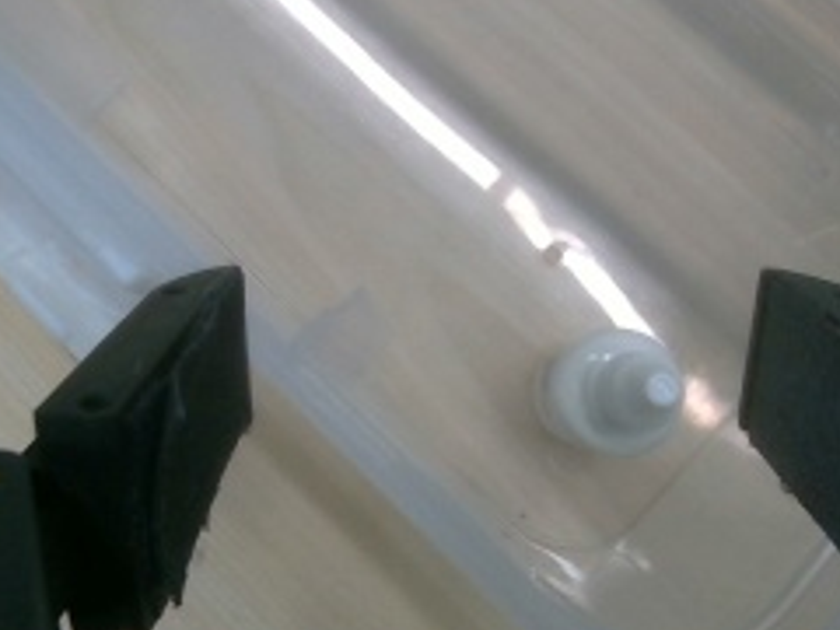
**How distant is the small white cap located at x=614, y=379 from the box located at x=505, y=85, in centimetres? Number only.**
10.0

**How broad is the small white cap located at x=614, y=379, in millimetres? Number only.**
40

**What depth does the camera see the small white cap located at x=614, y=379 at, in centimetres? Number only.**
22.9

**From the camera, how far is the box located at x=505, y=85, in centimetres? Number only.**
24.9

